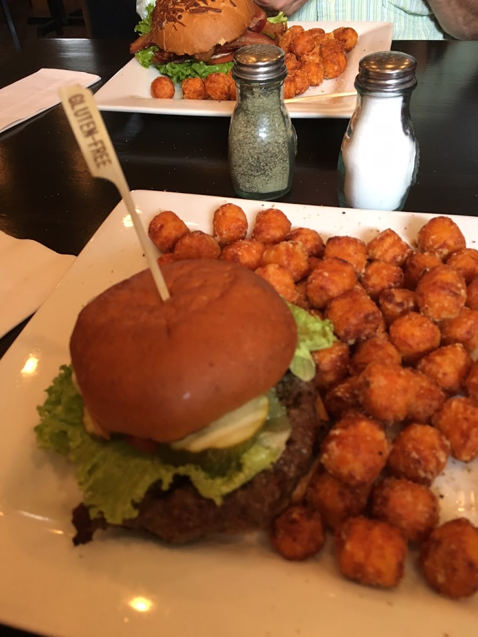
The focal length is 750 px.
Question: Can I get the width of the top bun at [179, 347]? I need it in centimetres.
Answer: 9.4 centimetres

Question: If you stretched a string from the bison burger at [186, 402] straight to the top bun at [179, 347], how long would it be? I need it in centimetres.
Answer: 2.3 centimetres

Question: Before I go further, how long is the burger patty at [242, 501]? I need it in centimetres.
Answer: 11.9 centimetres

